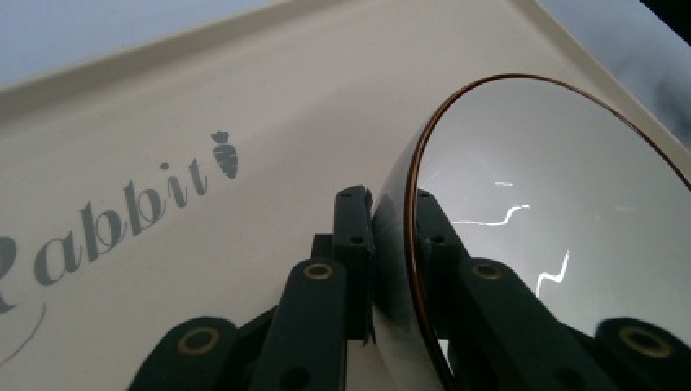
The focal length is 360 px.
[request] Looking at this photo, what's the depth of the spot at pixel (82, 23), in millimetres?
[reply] I'd estimate 137 mm.
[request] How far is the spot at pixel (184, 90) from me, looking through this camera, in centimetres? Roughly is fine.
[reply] Roughly 14 cm.
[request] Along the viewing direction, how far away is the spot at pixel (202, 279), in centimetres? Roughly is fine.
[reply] It's roughly 11 cm from the lens.
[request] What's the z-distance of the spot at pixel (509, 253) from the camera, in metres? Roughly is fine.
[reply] Around 0.12 m.
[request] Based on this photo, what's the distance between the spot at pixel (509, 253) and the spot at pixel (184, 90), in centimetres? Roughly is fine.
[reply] Just about 14 cm.
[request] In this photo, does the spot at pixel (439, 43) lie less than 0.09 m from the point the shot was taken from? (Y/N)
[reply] N
